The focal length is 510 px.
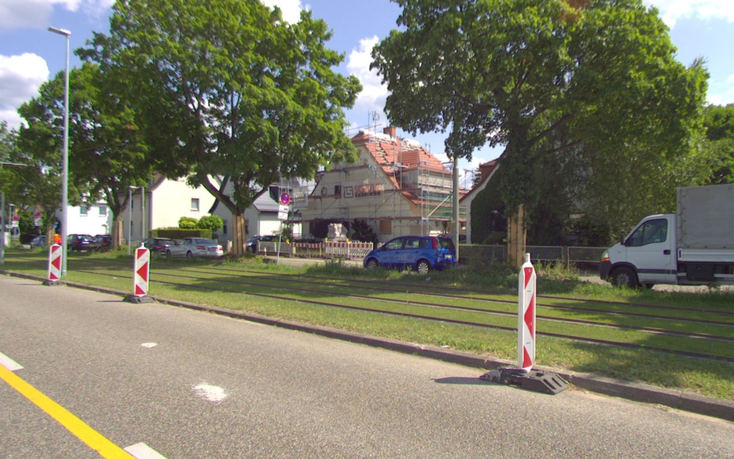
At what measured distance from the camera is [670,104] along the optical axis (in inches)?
511

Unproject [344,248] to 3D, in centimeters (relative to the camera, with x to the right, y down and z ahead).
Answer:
(-142, 120, 3284)

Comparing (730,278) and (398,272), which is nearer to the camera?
(730,278)

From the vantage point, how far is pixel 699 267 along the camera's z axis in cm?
1242

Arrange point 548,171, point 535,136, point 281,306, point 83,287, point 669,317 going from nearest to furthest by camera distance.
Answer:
point 669,317 → point 281,306 → point 83,287 → point 535,136 → point 548,171

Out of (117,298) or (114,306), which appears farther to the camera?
(117,298)

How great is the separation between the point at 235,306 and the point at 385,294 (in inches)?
168

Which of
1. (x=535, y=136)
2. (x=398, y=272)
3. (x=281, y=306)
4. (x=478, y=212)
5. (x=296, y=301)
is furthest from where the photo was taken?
(x=478, y=212)

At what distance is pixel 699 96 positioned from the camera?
1276 centimetres

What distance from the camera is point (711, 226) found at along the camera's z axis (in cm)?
1228

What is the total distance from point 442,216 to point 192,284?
24.5 meters

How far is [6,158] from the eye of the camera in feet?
153

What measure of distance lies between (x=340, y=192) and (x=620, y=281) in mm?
28906

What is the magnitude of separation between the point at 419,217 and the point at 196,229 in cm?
2311

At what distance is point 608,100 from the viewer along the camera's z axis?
1388 centimetres

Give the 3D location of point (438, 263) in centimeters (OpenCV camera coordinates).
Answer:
(260, 121, 1837)

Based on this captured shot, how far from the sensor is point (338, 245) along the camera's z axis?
3319 centimetres

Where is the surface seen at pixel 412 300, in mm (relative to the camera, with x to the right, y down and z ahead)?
(1098, 1634, 11969)

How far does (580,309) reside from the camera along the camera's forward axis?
33.5 feet

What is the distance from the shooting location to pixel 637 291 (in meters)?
12.8

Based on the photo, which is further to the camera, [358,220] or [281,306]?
[358,220]

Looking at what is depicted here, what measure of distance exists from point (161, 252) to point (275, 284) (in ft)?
53.3

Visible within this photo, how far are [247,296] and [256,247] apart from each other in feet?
91.6
